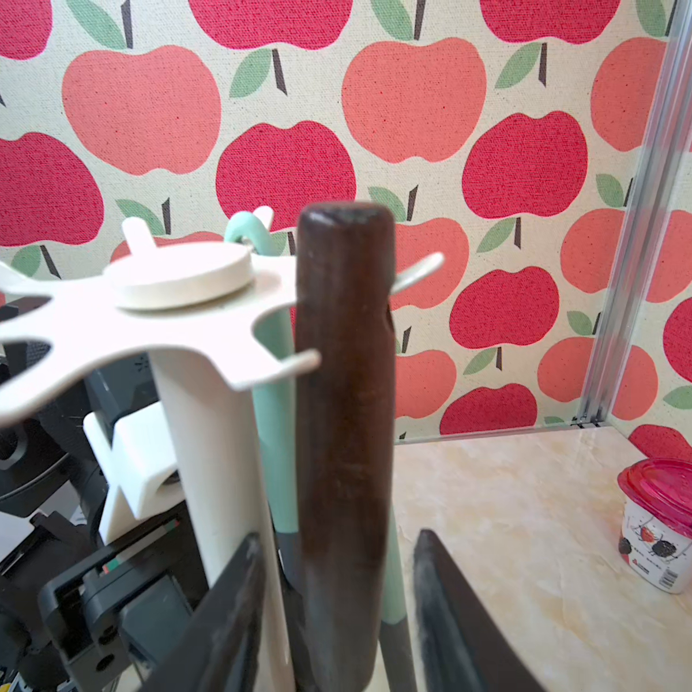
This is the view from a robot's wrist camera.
Distance from the claw tips to the cream-white kitchen utensil rack at 175,281 is estimated at 2.8 inches.
